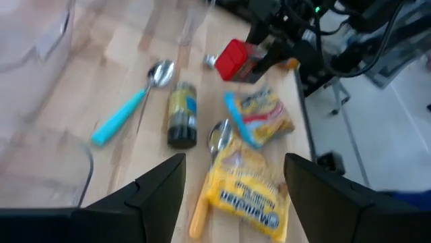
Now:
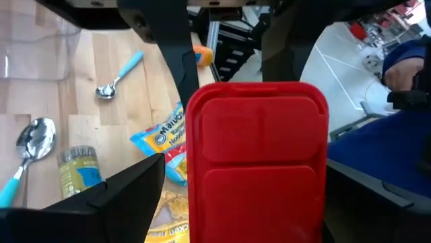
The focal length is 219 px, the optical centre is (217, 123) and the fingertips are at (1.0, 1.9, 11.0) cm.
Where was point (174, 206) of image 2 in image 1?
[245, 156]
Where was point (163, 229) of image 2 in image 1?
[233, 169]
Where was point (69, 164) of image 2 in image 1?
[180, 91]
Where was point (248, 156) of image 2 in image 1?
out of view
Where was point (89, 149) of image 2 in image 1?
[194, 88]
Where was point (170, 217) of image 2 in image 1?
[239, 162]
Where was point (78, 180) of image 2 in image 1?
[183, 103]
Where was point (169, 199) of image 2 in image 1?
[243, 149]
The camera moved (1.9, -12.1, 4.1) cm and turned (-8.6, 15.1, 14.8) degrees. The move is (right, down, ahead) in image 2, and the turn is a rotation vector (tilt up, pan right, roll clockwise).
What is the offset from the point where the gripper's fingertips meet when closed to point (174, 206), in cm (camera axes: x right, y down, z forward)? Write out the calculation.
Match in image 1: (245, 156)
Lens distortion: small
With the camera's turn undone = (245, 156) rotated by (8.6, -15.1, -14.8) degrees = (191, 122)
Parallax in y = 122 - 206 = -84 px
Pixels from centre = 122 - 123 = -1 px
Depth = (focal length * move down - pixels from centre * move ahead) / parallax = (219 * (-12.1) - (-1) * 4.1) / (-84) = (-2649.9 - (-4.1)) / (-84) = -2645.8 / (-84) = 31.5 cm
Right of the camera = (x - centre x) * depth / focal length = (174 - 217) * 31.5 / 219 = -6.2 cm
Down from the camera = (y - centre y) * depth / focal length = (206 - 123) * 31.5 / 219 = 11.9 cm
Offset = (right, down, depth) - fingertips = (-6.2, 11.9, 31.5) - (1.0, 1.9, 11.0) = (-7.2, 10.0, 20.5) cm
Is that point where the fingertips would close? no
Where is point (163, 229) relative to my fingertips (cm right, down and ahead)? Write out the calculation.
Match in image 1: (233, 169)
Lens distortion: small
With the camera's turn undone = (233, 169) rotated by (8.6, -15.1, -14.8) degrees = (183, 138)
Parallax in y = 138 - 229 = -91 px
Pixels from centre = 138 - 123 = 15 px
Depth = (focal length * move down - pixels from centre * move ahead) / parallax = (219 * (-12.1) - 15 * 4.1) / (-91) = (-2649.9 - 61.5) / (-91) = -2711.4 / (-91) = 29.8 cm
Right of the camera ≈ -7.4 cm
Down from the camera ≈ 14.6 cm
Offset = (right, down, depth) - fingertips = (-7.4, 14.6, 29.8) - (1.0, 1.9, 11.0) = (-8.4, 12.7, 18.8) cm
Is that point where the fingertips would close? no
